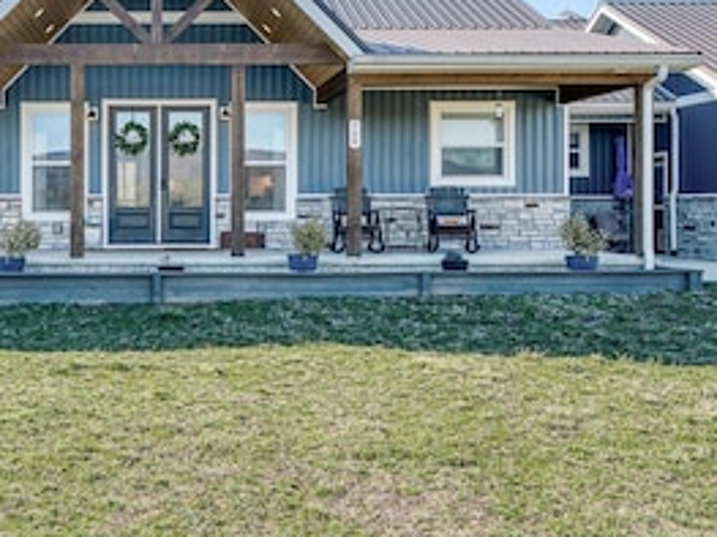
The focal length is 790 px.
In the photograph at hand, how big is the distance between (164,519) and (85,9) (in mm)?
8714

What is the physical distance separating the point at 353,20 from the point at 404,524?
9.87 m

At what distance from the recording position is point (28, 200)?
10765mm

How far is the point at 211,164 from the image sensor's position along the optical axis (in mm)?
11113

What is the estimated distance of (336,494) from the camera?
4032 mm

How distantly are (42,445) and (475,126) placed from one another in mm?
8934

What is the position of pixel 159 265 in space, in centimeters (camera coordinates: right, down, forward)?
(-217, -4, 832)

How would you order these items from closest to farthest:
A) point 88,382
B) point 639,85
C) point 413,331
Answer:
1. point 88,382
2. point 413,331
3. point 639,85

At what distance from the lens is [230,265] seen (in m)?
8.60

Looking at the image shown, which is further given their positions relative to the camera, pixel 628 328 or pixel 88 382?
pixel 628 328

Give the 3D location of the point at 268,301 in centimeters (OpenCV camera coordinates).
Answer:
(-96, 31, 814)

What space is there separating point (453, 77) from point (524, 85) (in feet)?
4.38

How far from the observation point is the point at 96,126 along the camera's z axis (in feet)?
35.3

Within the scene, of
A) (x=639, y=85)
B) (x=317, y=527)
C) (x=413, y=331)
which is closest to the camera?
(x=317, y=527)

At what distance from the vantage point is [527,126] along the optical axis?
12.0 meters

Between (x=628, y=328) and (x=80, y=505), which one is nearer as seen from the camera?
(x=80, y=505)

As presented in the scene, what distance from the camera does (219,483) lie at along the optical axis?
405 centimetres

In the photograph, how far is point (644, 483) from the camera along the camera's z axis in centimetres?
434

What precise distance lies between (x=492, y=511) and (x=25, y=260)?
6.17 meters

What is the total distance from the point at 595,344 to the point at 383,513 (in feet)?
12.1

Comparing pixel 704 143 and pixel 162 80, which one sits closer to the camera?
pixel 162 80

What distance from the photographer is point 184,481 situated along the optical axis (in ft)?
13.3

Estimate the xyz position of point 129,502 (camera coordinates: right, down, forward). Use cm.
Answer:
(-112, 111, 380)
